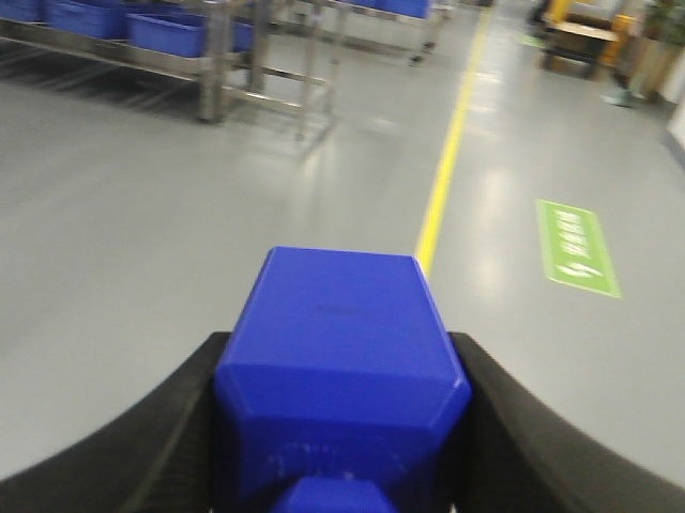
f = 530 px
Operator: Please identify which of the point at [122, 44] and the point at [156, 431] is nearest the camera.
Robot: point at [156, 431]
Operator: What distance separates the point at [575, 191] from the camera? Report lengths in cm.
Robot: 286
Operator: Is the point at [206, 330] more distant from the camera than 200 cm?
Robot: no
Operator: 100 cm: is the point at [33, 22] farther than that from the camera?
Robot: yes
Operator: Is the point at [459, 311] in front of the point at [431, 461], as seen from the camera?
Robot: no
